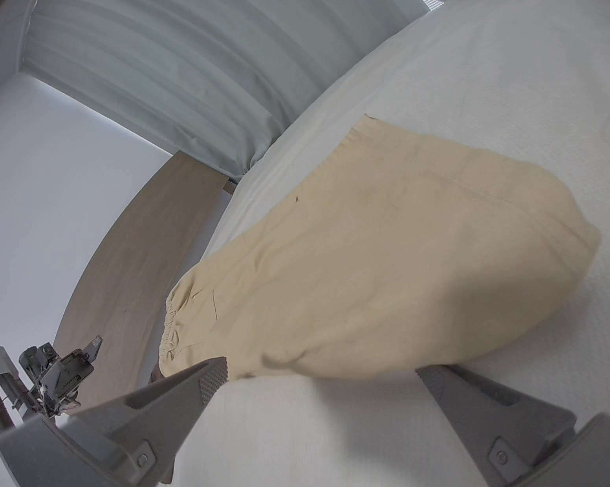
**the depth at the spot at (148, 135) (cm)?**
Roughly 104.6 cm.

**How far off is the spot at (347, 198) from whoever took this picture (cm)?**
16.2 cm from the camera.

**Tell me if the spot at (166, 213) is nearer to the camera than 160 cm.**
Yes

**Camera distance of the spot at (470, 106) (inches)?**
About 4.3 in from the camera.

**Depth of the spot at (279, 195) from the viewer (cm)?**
Depth: 38.1 cm.

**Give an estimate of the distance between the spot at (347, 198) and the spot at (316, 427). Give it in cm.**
Somewhere around 16.3 cm.

